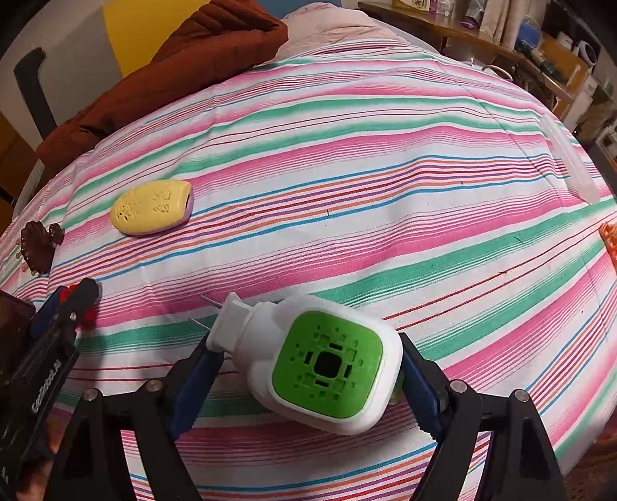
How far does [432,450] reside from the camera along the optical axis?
0.08 metres

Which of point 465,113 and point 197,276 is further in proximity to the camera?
point 465,113

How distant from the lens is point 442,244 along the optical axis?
0.14 meters

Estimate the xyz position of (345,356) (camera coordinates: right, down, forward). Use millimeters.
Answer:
(13, 38, 81)

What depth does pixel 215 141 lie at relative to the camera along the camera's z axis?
19.6 centimetres

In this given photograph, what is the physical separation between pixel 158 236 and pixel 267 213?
84 mm

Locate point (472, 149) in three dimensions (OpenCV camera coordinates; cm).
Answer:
(15.3, -9.8, 17.8)

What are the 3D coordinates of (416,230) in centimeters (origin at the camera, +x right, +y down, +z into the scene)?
(6.8, -1.3, 14.3)

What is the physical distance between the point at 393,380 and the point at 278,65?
36.2 cm

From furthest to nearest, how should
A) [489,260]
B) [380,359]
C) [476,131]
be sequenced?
[476,131], [489,260], [380,359]

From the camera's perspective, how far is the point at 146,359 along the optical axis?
0.378 ft

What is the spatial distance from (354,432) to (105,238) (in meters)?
0.23

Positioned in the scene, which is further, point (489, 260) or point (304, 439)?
point (489, 260)

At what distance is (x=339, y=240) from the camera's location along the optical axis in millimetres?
146

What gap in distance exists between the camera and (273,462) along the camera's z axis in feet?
0.29

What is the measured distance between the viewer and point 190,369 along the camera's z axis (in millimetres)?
78

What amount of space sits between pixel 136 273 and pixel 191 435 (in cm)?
11.4

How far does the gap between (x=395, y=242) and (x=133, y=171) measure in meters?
0.25

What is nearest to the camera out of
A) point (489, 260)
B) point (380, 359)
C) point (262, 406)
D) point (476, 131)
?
point (380, 359)

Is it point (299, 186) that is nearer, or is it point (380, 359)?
point (380, 359)

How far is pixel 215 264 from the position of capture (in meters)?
0.14

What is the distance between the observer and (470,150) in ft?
0.58

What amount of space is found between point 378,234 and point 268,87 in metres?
0.22
